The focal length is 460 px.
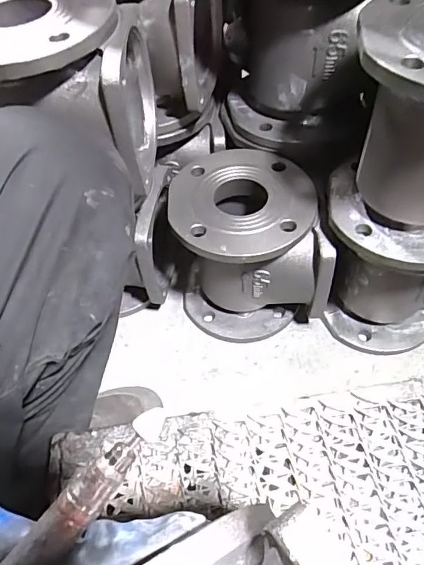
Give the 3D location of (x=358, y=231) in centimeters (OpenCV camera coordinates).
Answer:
(15.5, -5.4, 49.1)

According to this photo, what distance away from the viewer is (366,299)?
1.954 feet

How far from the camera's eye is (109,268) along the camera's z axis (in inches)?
11.37

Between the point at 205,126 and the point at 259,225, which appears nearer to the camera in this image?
the point at 259,225

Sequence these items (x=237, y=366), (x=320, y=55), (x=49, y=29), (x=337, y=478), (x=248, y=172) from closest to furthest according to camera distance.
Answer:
(x=337, y=478) < (x=49, y=29) < (x=320, y=55) < (x=248, y=172) < (x=237, y=366)

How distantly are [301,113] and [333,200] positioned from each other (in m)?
0.135

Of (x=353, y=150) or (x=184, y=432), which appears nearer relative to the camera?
(x=184, y=432)

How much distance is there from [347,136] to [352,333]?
26.5 centimetres

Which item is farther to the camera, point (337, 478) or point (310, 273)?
point (310, 273)

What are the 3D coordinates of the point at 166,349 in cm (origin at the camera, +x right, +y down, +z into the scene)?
(-6.4, 9.6, 66.1)

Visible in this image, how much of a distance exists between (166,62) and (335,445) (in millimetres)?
451

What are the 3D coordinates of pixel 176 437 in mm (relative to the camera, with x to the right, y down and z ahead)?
(-29, 129, 383)

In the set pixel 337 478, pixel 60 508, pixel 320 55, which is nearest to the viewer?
pixel 60 508

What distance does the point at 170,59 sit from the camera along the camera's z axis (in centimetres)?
53.2

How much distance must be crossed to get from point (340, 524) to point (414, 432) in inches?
3.80

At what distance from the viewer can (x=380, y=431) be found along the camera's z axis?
1.235 ft

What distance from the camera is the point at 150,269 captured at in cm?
60.5

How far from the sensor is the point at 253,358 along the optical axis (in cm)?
63.9

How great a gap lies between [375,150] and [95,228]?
298 millimetres

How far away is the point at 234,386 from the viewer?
618 mm

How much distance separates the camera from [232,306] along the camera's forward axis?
0.650m

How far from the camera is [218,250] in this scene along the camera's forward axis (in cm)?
51.0

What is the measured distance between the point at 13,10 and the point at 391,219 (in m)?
0.410
